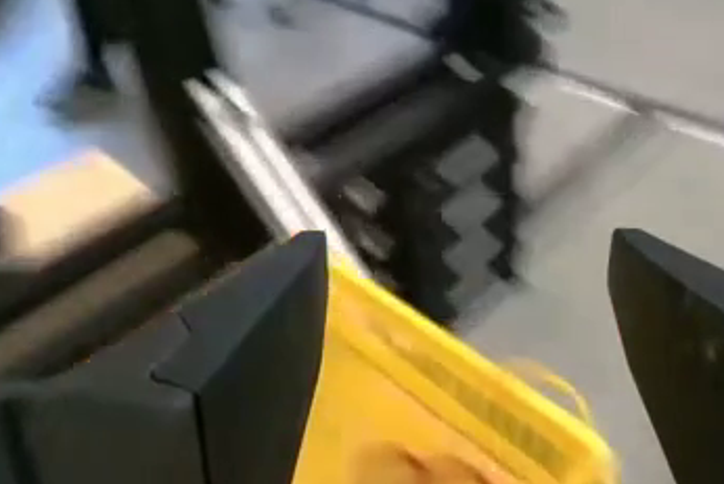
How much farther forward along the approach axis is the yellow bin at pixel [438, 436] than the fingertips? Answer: 4.2 inches
